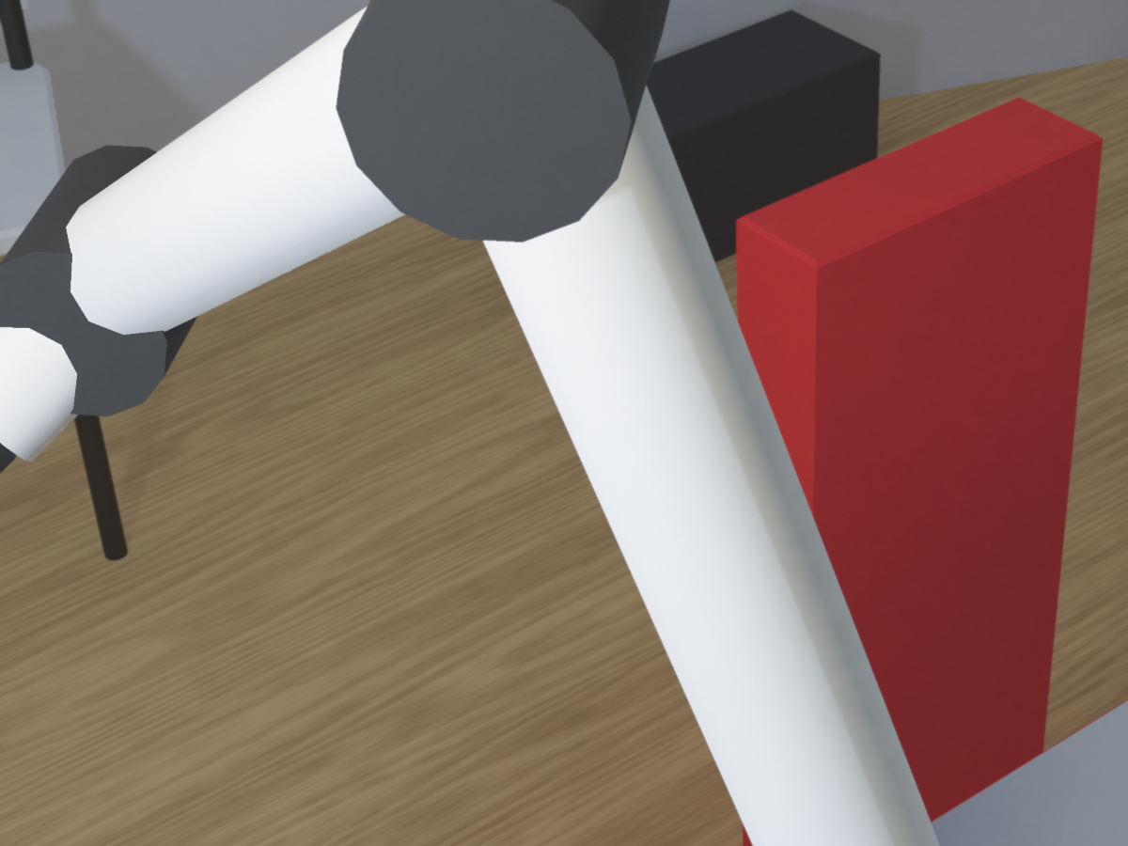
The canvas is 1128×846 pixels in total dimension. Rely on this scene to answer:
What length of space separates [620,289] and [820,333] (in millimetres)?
1158

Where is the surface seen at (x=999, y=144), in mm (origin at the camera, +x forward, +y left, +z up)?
(1820, -354, 227)

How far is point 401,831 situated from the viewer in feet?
7.405

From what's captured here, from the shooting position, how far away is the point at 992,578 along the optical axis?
2.028 m

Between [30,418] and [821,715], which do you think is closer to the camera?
[821,715]

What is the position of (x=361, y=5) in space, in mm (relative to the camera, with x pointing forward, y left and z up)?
(3161, 286, 590)

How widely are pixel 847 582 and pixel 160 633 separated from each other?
0.946m

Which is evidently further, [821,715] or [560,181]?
[821,715]

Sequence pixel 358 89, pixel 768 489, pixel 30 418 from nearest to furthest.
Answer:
pixel 358 89 → pixel 768 489 → pixel 30 418

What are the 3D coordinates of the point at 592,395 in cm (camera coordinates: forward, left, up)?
(60.2, -0.8, 0.7)

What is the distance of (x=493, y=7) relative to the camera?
20.65 inches

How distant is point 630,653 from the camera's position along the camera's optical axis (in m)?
2.456

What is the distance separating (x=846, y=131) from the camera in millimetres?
3138

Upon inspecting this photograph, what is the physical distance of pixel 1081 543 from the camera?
101.10 inches

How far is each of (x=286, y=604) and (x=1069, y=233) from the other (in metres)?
1.078

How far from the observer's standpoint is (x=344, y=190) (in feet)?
2.054

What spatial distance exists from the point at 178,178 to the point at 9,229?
172.7cm

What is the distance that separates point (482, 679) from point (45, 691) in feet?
1.580

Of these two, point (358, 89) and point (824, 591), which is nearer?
point (358, 89)

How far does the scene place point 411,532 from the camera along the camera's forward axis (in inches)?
104.41

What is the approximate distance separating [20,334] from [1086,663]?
1.780 m

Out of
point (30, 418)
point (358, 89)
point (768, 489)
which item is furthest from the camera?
point (30, 418)

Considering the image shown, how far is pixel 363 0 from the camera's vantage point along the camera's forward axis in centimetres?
315.8
